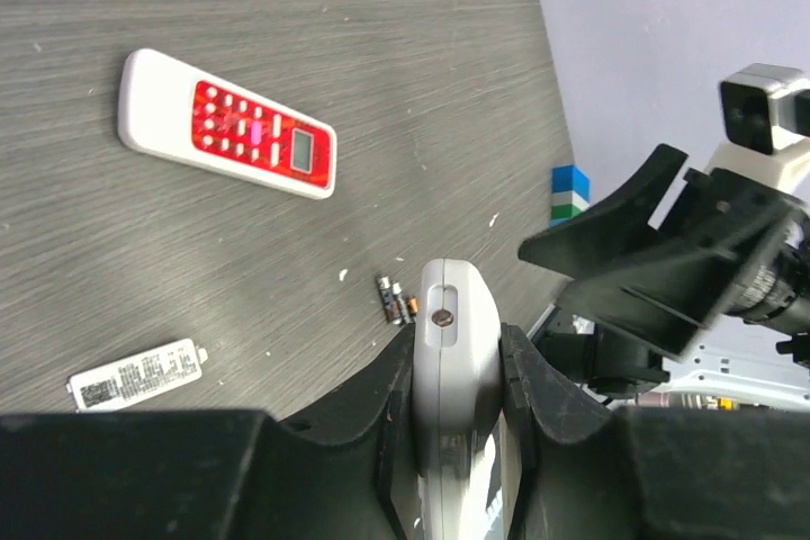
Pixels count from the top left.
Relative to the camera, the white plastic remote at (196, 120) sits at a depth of 269 millimeters.
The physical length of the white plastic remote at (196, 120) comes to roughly 131 millimeters.
